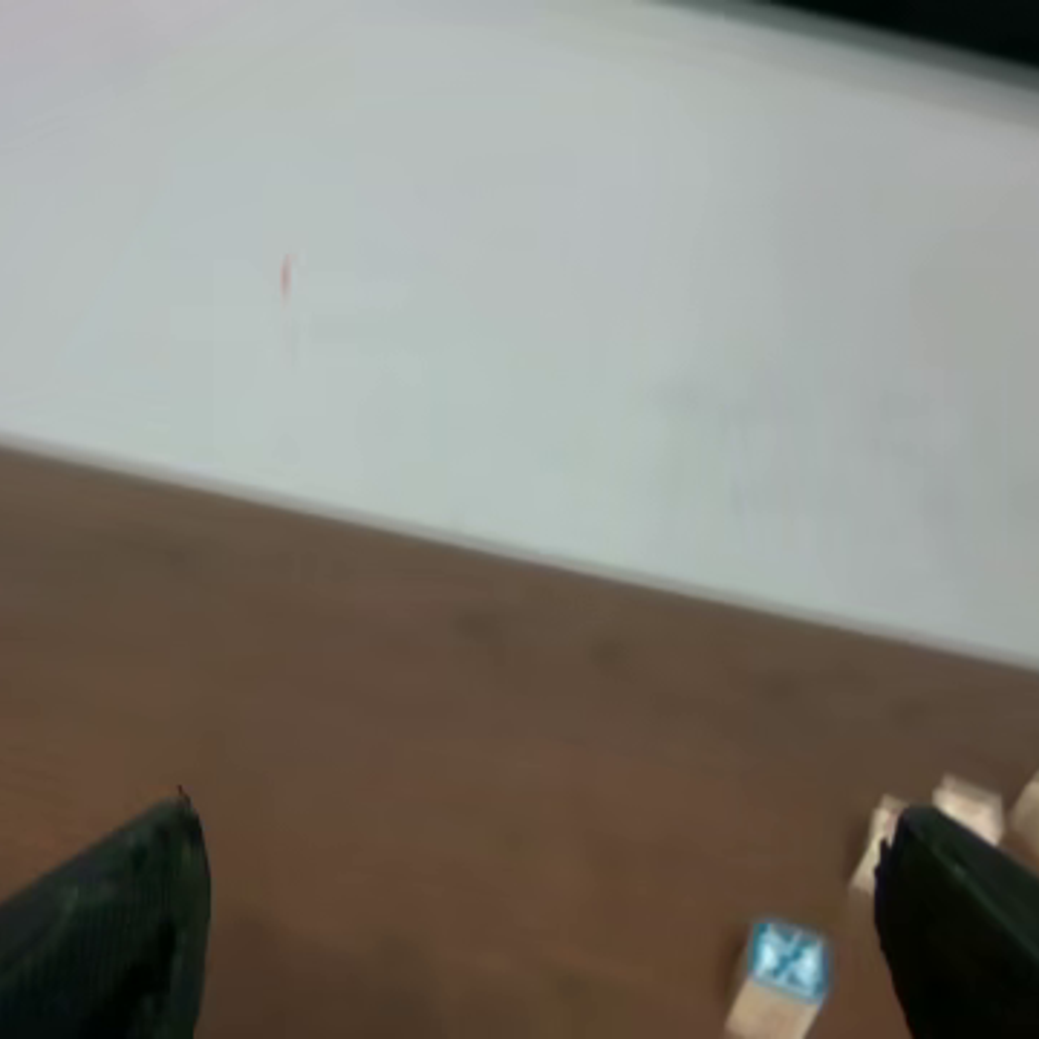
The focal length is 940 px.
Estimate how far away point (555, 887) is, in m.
0.424
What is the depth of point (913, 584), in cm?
67.6
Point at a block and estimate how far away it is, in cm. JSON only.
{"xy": [786, 950], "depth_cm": 37.8}
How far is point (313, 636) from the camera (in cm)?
55.5
